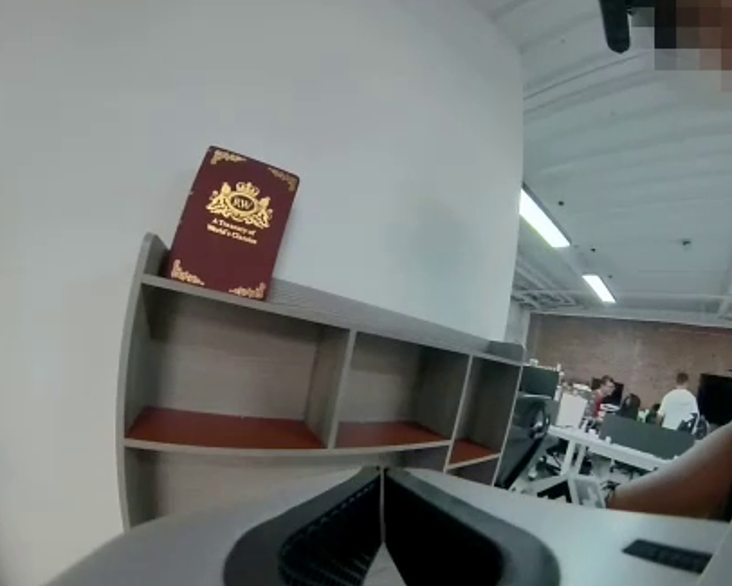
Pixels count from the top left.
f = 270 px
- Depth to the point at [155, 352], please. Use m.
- 0.388 meters, roughly.
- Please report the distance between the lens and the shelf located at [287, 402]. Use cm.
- Looks like 49.8 centimeters.
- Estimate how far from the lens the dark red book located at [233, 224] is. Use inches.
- 15.8 inches or so.
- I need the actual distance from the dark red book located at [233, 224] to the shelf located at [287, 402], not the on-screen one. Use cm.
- Best guess: 34.0 centimeters.
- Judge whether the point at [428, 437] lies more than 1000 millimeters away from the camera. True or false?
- False
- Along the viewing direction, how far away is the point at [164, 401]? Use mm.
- 386 millimeters or so.
